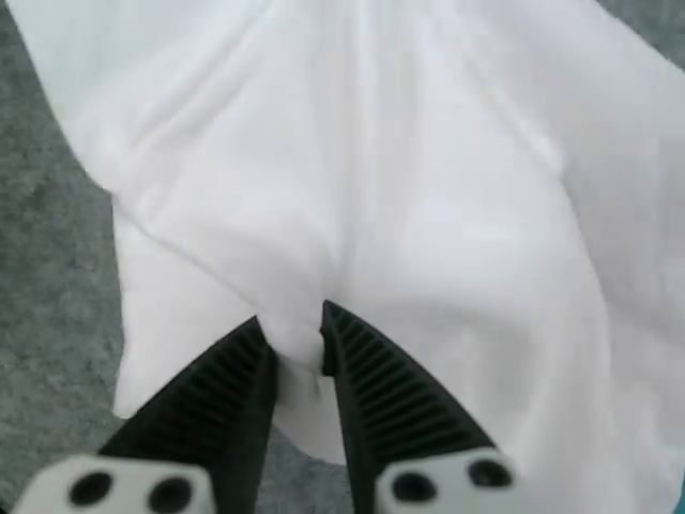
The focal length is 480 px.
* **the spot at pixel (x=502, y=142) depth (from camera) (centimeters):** 15.1
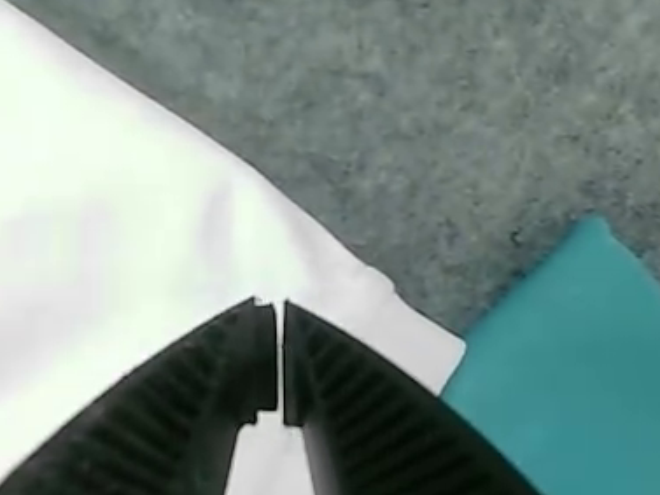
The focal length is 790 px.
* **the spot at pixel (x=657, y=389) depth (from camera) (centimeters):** 17.2
